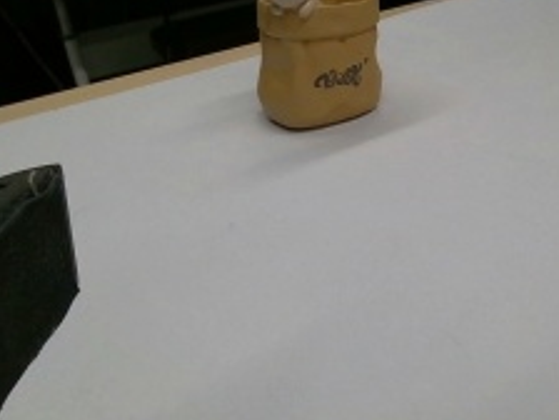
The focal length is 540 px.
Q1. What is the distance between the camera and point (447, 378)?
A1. 7.2 inches.

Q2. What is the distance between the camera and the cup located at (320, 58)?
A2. 12.8 inches.

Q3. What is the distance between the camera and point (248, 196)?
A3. 11.5 inches.

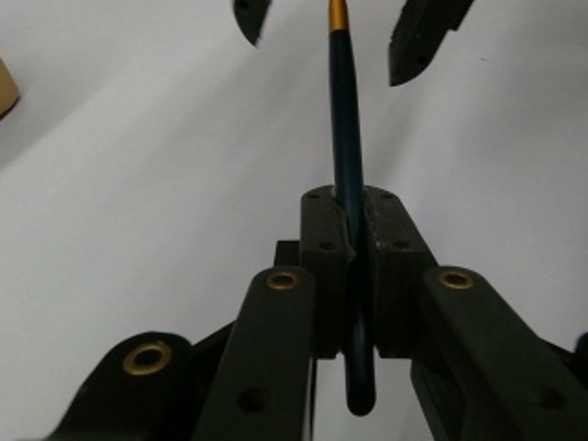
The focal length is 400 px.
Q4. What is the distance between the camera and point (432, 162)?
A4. 6.8 inches.

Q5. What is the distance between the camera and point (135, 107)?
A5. 8.3 inches.

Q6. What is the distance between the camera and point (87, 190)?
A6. 7.1 inches.

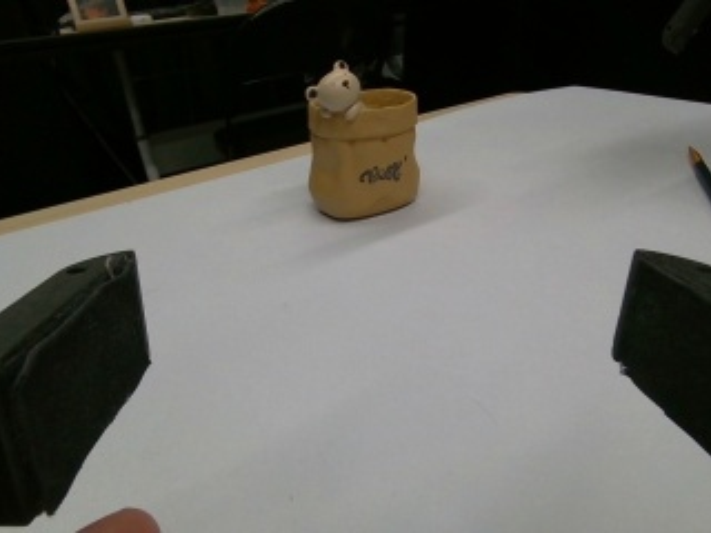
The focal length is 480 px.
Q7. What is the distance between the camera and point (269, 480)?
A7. 6.8 inches.

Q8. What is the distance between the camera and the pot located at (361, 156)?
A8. 12.9 inches.

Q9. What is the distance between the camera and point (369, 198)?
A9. 13.5 inches.

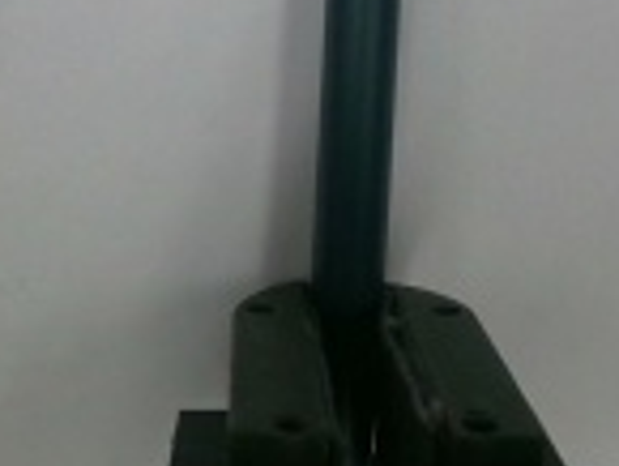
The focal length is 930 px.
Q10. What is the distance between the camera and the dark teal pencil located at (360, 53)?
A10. 3.4 inches.

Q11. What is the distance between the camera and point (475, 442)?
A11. 2.7 inches.

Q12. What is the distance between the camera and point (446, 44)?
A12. 3.8 inches.

